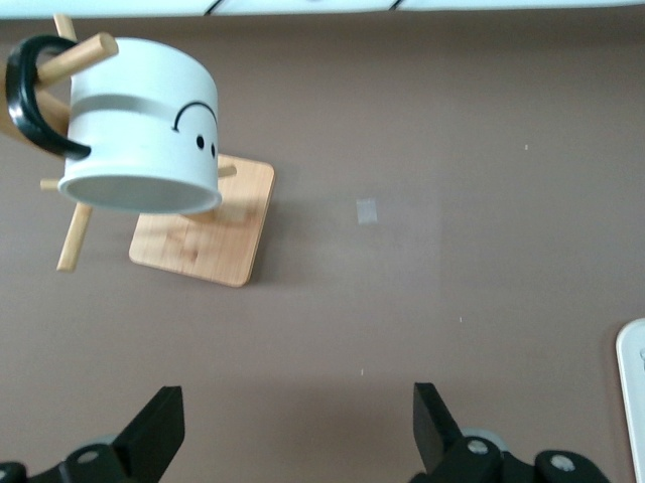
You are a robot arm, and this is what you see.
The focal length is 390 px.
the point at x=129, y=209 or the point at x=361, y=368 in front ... point at x=129, y=209
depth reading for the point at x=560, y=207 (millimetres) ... 475
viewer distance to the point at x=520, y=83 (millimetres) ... 502
